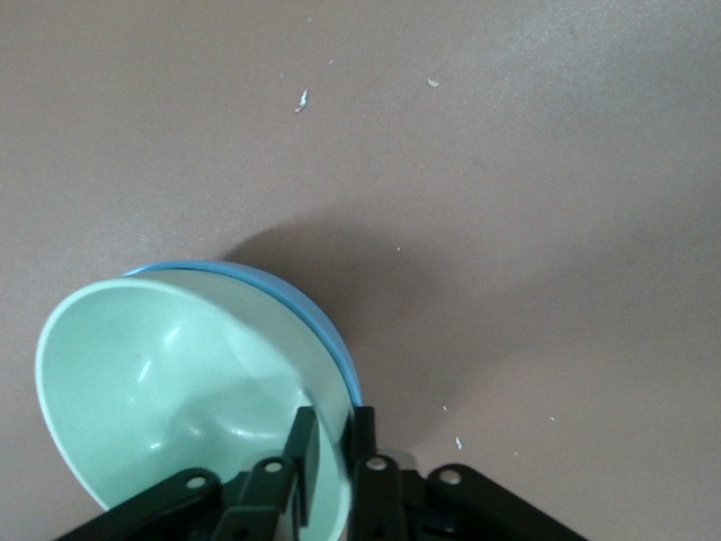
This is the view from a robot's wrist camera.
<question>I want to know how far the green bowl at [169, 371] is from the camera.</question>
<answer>~201 mm</answer>
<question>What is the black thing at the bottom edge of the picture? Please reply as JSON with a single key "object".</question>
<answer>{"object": "robot gripper"}</answer>
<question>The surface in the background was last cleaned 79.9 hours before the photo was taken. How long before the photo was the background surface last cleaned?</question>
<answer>79.9 hours before</answer>
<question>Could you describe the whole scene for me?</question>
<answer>A black gripper reaches in from the bottom of the view, with its jaws at the rim of a pale green bowl that is nested with a blue one. They are over a plain brownish-grey surface, which has a soft shadow and a few small pale flecks scattered on it.</answer>
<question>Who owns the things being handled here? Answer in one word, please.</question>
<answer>Unknown</answer>
